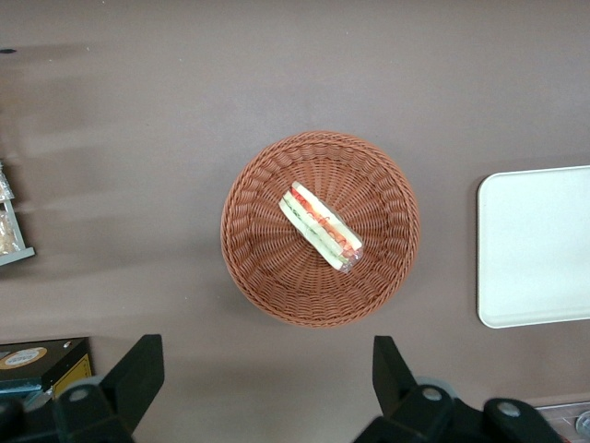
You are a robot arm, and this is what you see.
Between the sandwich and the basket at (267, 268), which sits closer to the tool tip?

The sandwich

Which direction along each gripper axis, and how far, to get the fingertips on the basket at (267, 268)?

Left by 3.3 cm / down by 8.2 cm / forward by 40.2 cm

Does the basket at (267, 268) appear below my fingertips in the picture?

No

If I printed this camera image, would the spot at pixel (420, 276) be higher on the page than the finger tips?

Yes

